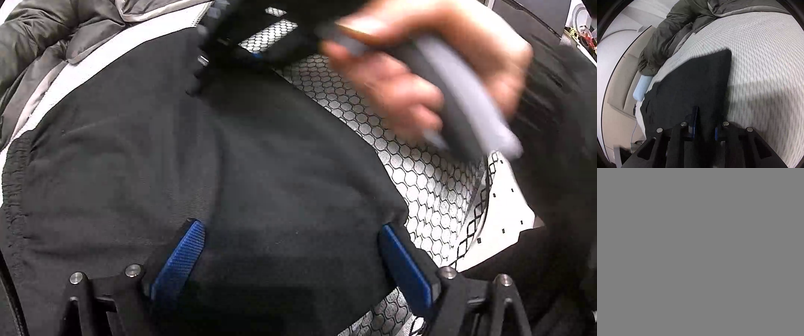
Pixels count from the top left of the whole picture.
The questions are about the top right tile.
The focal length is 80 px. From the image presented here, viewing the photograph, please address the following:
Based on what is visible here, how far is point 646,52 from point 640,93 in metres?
0.475

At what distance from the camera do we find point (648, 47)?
1.993 feet

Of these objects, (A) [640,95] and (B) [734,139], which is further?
(A) [640,95]

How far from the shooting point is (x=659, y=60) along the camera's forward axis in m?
0.678

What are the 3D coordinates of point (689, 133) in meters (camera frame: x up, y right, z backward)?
(-0.048, -0.016, -0.073)

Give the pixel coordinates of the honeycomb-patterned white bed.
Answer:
(765,64)

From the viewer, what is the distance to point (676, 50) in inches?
23.31

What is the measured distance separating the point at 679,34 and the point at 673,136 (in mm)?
743

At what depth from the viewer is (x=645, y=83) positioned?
2.522 ft

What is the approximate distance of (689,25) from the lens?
0.538 m

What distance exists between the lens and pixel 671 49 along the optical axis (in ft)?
1.994

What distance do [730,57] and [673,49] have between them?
0.616 m

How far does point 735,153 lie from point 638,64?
1153 mm

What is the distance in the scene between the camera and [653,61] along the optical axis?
67.7 cm

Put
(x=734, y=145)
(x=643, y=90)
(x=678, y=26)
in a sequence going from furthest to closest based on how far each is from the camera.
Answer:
(x=643, y=90)
(x=678, y=26)
(x=734, y=145)

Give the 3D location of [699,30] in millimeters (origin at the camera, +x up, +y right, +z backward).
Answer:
(404, -31, -452)

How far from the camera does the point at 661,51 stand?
0.601 metres

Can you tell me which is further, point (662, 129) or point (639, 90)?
point (639, 90)
